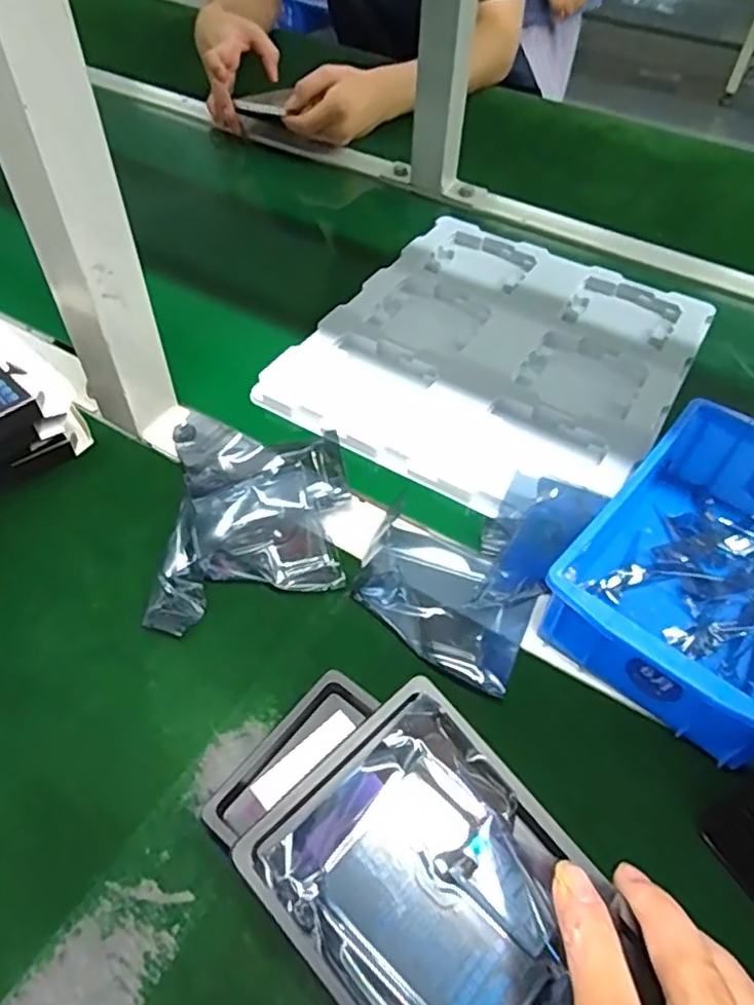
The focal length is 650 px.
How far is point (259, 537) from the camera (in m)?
0.392
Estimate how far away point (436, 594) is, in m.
0.387
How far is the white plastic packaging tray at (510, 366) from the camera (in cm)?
53.1
